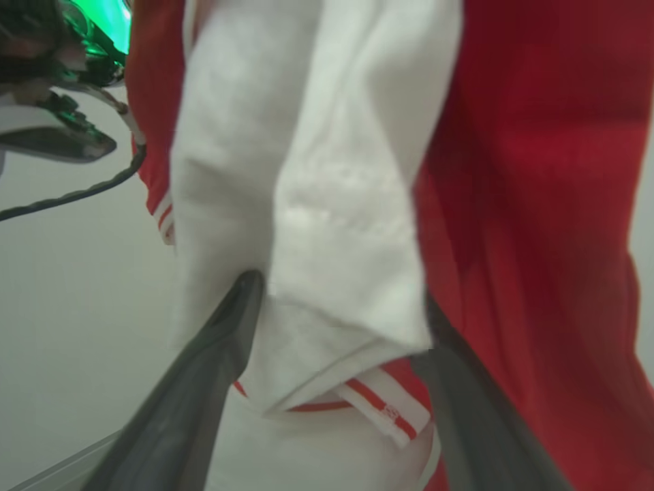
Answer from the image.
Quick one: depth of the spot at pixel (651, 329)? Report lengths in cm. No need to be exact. Roughly 36 cm.
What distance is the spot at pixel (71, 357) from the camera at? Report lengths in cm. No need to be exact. Somewhere near 53 cm.
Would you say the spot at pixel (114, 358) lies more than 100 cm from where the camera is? No.
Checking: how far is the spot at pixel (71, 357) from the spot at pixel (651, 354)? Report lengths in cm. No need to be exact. Straight line: 81 cm.
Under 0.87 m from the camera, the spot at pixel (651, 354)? Yes.
